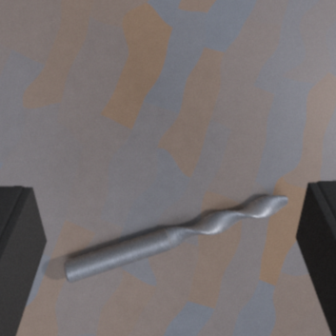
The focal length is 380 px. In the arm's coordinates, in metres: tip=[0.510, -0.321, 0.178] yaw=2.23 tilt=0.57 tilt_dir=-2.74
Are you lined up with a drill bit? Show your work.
Drill bit: pixel (166, 239)
Spot straight below the gripper: (134, 157)
Offset right in the image ~ 0.016 m
Offset up in the image ~ -0.044 m
Image right, in the arm's axes = (cos(yaw), sin(yaw)) = (cos(2.23), sin(2.23)) = (-0.612, 0.790)
Image up, in the arm's axes = (-sin(yaw), cos(yaw)) = (-0.790, -0.612)
Move = offset right * image right + offset up * image up = 0.016 * (-0.612, 0.790) + (-0.044) * (-0.790, -0.612) = (0.025, 0.040) m
Target = tip + move = (0.510, -0.321) + (0.025, 0.040) = (0.535, -0.281) m
Distance to move = sqrt(0.025**2 + 0.040**2) = 0.047 m
Lined up (within 0.02 m)? 0.047 >= 0.02, so no
